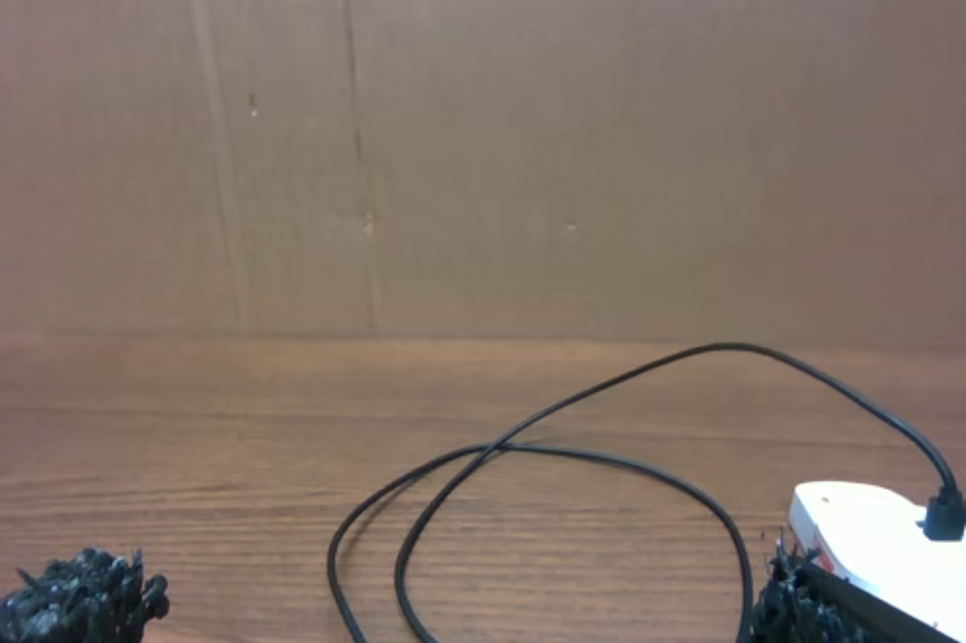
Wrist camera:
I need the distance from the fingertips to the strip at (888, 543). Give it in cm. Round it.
28

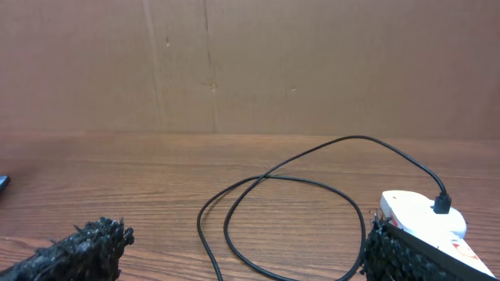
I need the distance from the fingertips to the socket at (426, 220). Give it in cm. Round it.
28

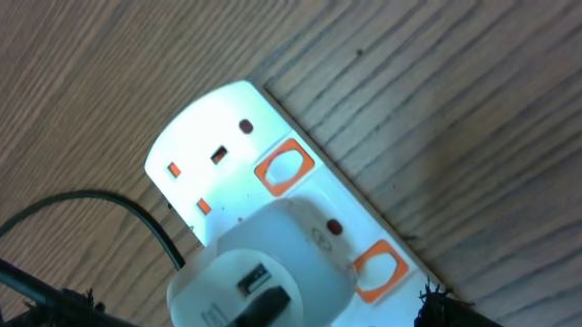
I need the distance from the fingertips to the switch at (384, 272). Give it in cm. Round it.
6

